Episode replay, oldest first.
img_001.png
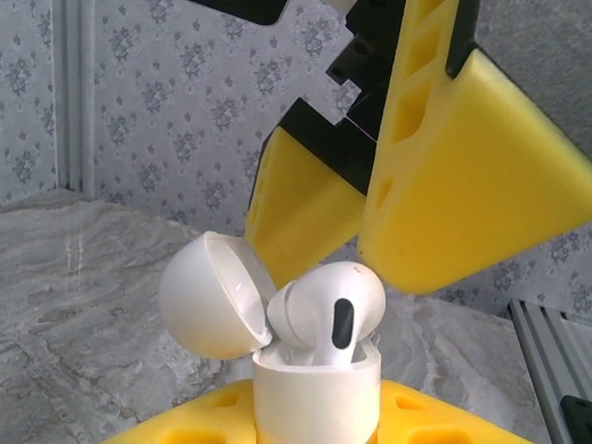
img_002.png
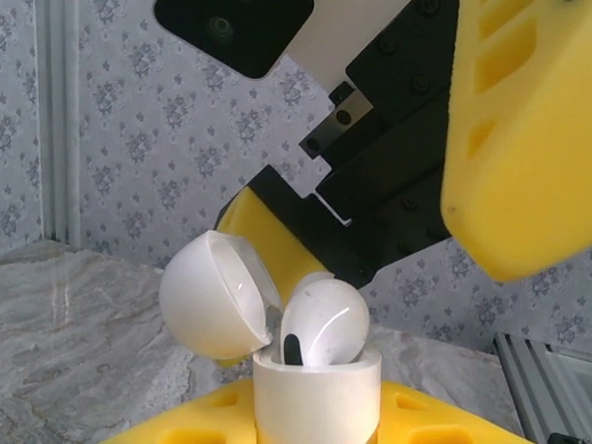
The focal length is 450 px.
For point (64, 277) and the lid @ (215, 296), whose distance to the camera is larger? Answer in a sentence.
Of point (64, 277) and the lid @ (215, 296), the one with the larger depth is point (64, 277).
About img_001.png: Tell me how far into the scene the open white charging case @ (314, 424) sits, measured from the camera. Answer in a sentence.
The open white charging case @ (314, 424) appears at a camera distance of 63 mm.
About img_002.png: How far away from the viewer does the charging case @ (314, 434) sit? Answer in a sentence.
The camera's distance to the charging case @ (314, 434) comes out to 64 mm.
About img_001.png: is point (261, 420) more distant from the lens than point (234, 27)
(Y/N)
N.
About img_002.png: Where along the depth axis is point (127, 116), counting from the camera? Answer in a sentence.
The camera depth at point (127, 116) is 704 mm.
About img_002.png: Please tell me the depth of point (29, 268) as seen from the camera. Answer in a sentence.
The image puts point (29, 268) at a depth of 619 mm.
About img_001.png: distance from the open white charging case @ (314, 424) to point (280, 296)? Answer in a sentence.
Measured point to point, the open white charging case @ (314, 424) and point (280, 296) are 21 mm apart.
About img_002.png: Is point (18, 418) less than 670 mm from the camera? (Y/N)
Y.
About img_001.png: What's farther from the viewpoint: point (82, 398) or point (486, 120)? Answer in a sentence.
Checking point (82, 398) against point (486, 120), the farther from the camera turns out to be point (82, 398).
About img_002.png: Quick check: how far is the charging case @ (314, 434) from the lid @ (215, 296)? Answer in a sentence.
The vector from the charging case @ (314, 434) to the lid @ (215, 296) has a length of 29 mm.
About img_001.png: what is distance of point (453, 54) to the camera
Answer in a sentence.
Point (453, 54) has a depth from the camera of 67 mm.
